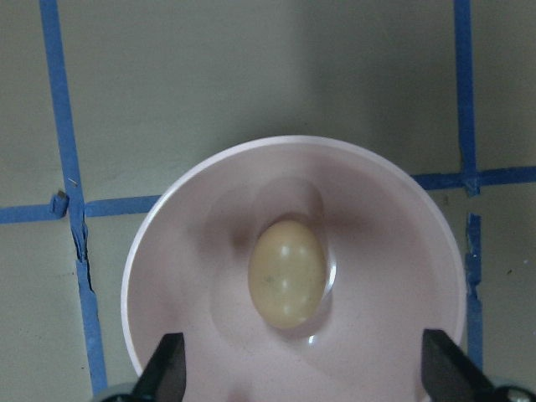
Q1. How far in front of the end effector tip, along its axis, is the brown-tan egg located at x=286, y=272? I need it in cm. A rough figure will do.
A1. 4 cm or so.

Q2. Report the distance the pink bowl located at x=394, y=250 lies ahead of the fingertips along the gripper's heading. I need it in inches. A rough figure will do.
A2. Roughly 2 in.

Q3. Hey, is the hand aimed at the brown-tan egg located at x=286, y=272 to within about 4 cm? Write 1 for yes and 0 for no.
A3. 1

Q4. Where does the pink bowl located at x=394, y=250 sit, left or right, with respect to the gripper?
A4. Right!

